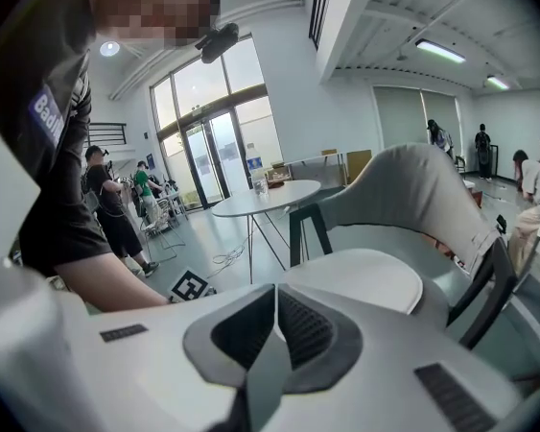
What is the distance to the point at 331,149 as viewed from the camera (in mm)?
2918

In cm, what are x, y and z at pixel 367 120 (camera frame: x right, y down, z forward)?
(224.3, -219.7, 255.0)

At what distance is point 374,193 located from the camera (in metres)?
0.421

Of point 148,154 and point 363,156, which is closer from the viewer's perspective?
point 363,156

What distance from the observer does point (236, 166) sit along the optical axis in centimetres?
367.9

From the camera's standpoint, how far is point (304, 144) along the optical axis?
297.3 centimetres

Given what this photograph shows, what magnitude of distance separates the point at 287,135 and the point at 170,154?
357.2 cm

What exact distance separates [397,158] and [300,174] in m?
2.816

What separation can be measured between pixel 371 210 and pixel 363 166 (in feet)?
10.742

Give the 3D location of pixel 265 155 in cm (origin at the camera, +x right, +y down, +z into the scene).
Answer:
(-12.6, -153.1, 345.7)

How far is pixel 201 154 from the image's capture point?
365.2cm

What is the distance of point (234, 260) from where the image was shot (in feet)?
4.931

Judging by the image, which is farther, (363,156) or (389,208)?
(363,156)

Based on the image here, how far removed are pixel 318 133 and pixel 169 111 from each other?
4398 millimetres

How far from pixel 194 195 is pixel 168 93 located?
3384 millimetres

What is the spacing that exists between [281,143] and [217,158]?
1800 mm

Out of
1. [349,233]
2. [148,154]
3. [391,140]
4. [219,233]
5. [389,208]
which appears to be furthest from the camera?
[148,154]

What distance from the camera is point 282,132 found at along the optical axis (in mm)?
2948

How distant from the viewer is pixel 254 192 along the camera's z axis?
2.414ft

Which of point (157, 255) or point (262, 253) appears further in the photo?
point (157, 255)

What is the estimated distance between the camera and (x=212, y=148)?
3.552m

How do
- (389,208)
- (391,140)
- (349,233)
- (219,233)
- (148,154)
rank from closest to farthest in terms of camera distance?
(389,208) < (349,233) < (219,233) < (391,140) < (148,154)

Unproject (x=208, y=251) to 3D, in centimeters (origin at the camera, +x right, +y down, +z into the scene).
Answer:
(-82.2, 47.1, 183.6)
